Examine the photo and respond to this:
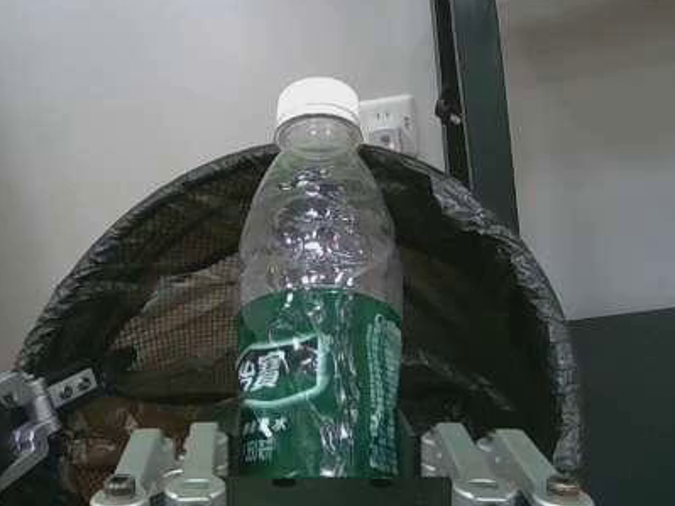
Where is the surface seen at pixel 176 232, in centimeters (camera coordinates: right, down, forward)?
(-7.7, -1.0, 31.4)

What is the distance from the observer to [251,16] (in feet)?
2.918

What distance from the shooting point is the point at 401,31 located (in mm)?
893

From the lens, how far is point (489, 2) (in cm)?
63.8

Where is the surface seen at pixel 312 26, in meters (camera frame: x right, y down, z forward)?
(-0.035, -0.303, 0.893)

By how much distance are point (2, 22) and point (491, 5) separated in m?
0.670

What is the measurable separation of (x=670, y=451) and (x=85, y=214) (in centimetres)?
82.9

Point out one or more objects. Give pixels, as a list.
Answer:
- bottle (318, 347)

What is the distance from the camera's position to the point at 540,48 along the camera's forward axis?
35.26 inches

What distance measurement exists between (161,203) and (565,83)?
2.452 ft

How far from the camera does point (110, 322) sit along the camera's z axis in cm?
31.7

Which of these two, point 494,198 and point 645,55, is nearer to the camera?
point 494,198

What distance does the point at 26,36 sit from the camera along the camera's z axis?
902mm

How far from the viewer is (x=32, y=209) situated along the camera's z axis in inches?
39.00

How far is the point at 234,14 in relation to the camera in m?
0.889

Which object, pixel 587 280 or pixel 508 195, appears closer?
pixel 508 195

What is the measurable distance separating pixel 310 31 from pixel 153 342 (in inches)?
26.04

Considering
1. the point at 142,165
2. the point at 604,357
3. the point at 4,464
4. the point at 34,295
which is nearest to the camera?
the point at 4,464
